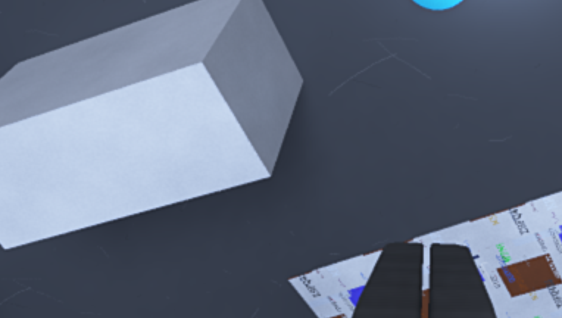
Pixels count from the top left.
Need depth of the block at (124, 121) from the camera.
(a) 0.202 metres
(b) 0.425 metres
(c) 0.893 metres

a

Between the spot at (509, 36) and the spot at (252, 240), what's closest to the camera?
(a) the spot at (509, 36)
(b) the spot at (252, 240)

a

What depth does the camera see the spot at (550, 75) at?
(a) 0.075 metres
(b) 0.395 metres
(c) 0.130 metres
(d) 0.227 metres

d

